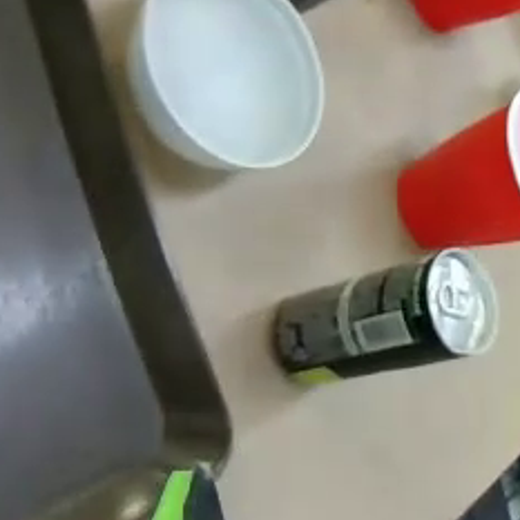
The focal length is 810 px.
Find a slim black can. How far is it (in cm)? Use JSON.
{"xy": [425, 311], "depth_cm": 37.9}
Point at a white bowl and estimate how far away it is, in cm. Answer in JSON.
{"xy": [226, 70], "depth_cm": 46.0}
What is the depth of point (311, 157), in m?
0.508
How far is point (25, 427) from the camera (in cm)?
32.4
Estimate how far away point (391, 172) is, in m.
0.560
